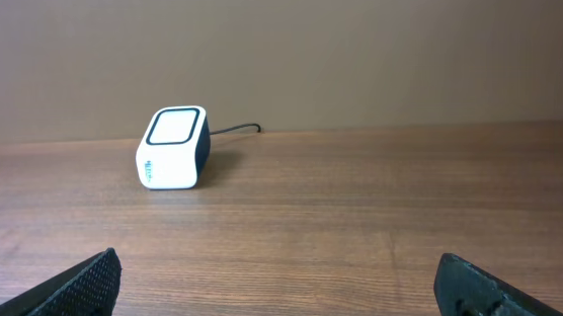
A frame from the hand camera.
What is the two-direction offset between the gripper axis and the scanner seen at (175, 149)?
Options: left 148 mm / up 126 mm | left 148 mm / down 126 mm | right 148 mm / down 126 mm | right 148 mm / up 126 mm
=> left 148 mm / down 126 mm
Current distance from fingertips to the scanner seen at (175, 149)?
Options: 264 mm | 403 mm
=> 403 mm
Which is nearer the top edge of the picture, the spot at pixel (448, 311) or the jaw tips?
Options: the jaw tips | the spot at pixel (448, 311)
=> the jaw tips
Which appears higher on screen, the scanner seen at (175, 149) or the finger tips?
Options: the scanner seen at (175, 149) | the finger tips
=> the scanner seen at (175, 149)
